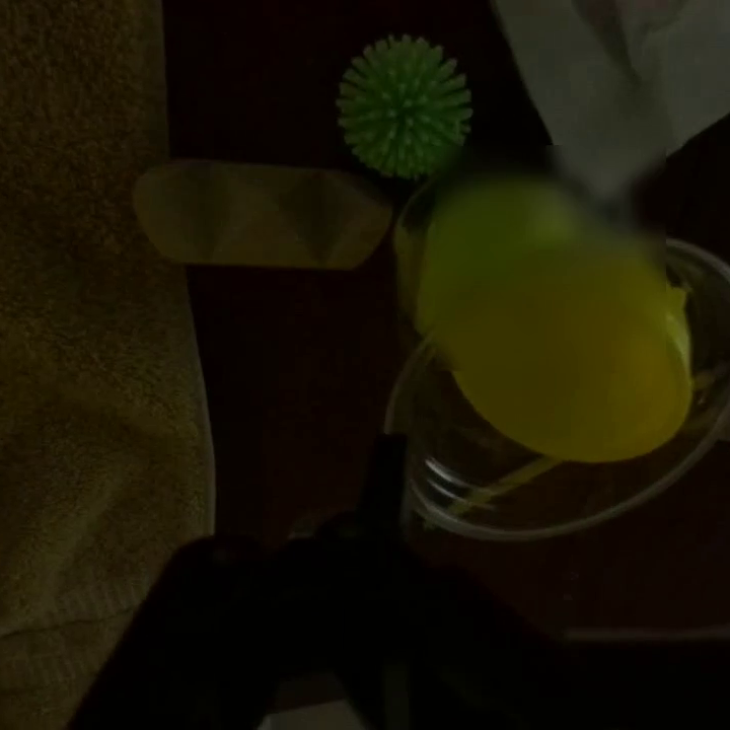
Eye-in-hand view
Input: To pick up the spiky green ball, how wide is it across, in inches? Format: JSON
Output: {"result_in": 1.5}
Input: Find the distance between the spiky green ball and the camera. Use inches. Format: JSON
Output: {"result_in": 8.6}
